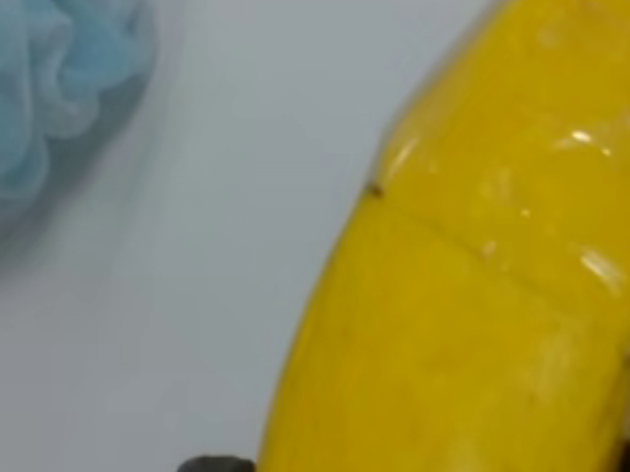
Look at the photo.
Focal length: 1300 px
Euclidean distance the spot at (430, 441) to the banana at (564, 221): 1.9 centimeters
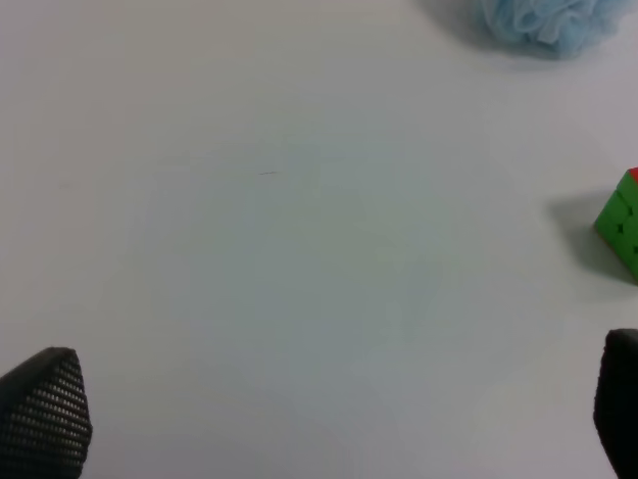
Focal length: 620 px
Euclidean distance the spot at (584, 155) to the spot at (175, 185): 30.7 centimeters
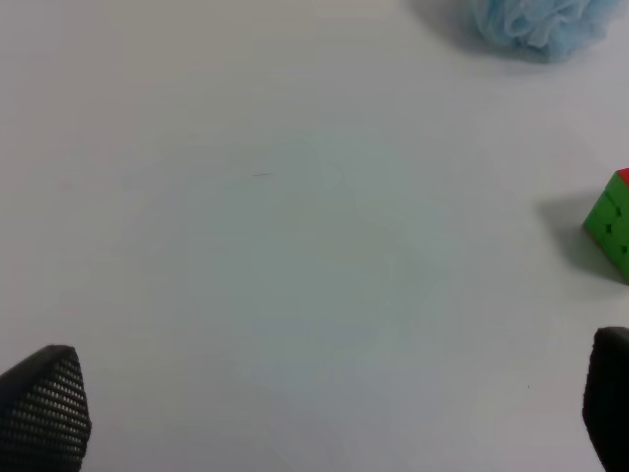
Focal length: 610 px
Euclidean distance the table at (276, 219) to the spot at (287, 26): 21.1 centimeters
